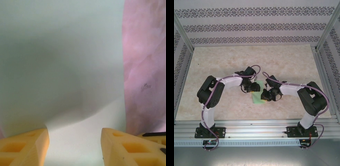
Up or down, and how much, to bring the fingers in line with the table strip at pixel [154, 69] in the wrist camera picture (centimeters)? 2.8 centimeters up
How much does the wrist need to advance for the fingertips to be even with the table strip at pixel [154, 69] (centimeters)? 5.2 centimeters
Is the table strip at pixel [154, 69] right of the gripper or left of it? Right
